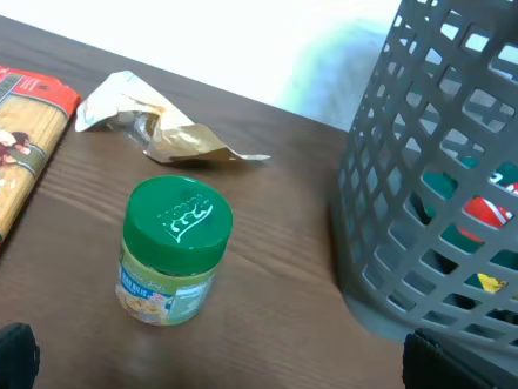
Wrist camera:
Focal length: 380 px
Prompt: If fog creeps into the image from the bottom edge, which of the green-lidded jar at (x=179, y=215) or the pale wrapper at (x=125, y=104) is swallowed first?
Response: the green-lidded jar

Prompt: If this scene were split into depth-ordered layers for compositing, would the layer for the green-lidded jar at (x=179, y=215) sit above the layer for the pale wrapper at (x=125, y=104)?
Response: yes

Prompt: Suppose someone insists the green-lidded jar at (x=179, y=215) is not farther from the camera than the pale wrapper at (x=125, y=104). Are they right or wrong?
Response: right

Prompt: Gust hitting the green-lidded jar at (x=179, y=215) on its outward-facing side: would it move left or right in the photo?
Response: right

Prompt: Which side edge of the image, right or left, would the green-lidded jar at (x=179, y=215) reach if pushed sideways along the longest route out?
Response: right

